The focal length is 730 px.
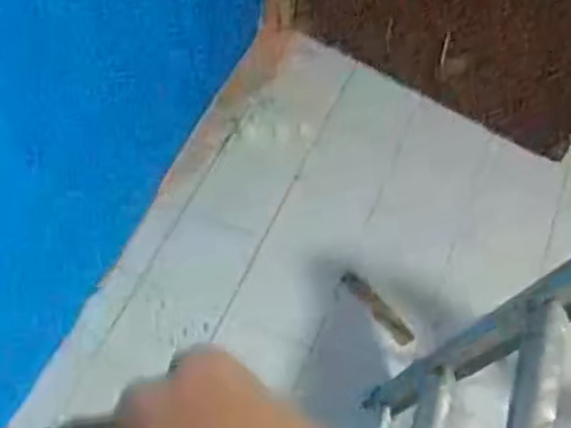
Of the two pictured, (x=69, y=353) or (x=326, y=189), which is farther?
(x=326, y=189)

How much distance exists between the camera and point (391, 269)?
1673 mm

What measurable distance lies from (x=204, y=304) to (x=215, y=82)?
60.2cm

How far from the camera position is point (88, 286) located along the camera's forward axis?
4.857 ft

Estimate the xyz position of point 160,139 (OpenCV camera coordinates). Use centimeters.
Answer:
(-29.1, -17.5, 169.5)

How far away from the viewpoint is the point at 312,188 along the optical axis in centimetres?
177.5

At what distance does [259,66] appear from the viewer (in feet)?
6.428

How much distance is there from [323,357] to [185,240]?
422mm

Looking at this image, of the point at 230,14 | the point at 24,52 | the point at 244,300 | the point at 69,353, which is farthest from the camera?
the point at 230,14

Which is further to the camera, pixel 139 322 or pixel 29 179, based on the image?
pixel 139 322

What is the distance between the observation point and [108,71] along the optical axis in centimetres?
136.7

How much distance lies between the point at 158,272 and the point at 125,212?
17.0 cm

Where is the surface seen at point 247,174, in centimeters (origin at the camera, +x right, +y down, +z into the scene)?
(-9.3, -9.8, 180.2)

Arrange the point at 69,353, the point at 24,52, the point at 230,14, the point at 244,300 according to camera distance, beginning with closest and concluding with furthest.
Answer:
the point at 24,52
the point at 69,353
the point at 244,300
the point at 230,14

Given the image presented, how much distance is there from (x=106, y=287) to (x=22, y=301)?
44.4cm

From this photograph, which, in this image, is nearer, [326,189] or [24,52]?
[24,52]

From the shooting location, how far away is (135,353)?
157.1 cm

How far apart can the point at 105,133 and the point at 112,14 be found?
0.224 m

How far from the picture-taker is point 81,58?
1280 millimetres

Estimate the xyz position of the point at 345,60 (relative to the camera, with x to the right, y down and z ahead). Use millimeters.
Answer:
(162, -419, 1991)

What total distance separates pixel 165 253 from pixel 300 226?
0.327 m

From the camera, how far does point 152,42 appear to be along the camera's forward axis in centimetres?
156.7

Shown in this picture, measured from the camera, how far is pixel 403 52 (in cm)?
195.4
